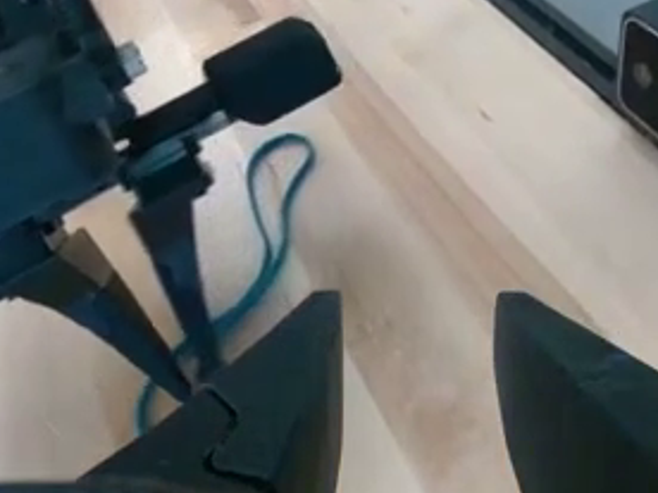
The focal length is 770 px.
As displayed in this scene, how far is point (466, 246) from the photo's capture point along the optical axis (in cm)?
28.8

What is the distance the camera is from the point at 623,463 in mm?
68

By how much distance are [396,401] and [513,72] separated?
160mm

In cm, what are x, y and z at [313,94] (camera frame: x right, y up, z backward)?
(-0.5, 5.3, -26.7)

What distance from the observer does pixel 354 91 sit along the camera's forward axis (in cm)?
35.7

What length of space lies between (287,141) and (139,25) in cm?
15.5

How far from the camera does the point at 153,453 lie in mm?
64

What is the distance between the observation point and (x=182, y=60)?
1.348 feet

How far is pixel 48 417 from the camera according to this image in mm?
296

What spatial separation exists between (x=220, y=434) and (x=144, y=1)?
43.8cm

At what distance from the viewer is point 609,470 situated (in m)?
0.071

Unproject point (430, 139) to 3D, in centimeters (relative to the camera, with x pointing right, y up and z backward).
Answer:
(4.3, 4.6, -32.6)

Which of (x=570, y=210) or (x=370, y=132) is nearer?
(x=570, y=210)

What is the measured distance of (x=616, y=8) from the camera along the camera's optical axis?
4.779ft

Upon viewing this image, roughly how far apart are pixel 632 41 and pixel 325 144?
136 mm

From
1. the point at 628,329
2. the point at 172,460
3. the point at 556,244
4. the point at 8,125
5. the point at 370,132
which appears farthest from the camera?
the point at 370,132

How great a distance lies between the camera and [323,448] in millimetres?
84

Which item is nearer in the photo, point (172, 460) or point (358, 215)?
point (172, 460)

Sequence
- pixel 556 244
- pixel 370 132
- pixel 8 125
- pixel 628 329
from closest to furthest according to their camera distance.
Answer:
1. pixel 8 125
2. pixel 628 329
3. pixel 556 244
4. pixel 370 132

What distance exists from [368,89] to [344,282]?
4.21 inches

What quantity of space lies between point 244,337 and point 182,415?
22.3cm

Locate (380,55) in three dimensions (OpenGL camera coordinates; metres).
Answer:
(0.025, 0.092, -0.368)

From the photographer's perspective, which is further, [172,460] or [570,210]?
[570,210]
